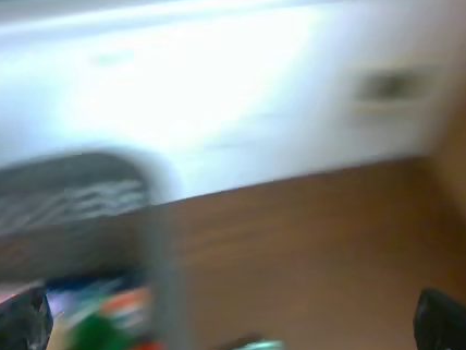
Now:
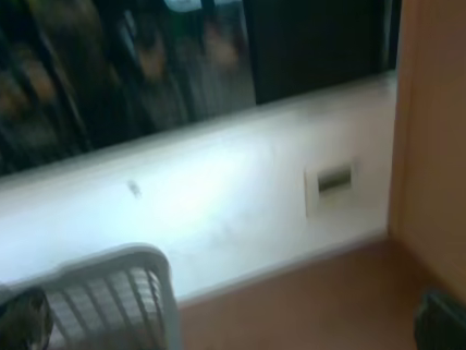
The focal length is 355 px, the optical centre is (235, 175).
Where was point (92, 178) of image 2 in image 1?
[25, 32]
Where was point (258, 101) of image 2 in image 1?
out of view
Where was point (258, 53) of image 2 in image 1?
out of view
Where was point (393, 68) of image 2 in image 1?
out of view
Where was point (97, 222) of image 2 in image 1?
[40, 104]
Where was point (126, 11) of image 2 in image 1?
out of view
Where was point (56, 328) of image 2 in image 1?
out of view
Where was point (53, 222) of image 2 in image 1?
out of view
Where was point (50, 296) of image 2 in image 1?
out of view
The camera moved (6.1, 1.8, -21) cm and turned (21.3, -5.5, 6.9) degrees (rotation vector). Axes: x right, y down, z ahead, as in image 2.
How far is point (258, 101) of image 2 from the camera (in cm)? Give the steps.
Match in image 1: out of view, so can't triangulate
Estimated depth ≈ 65.1 cm
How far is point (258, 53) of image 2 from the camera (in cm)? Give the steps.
Match in image 1: out of view, so can't triangulate
Estimated depth ≈ 60.8 cm
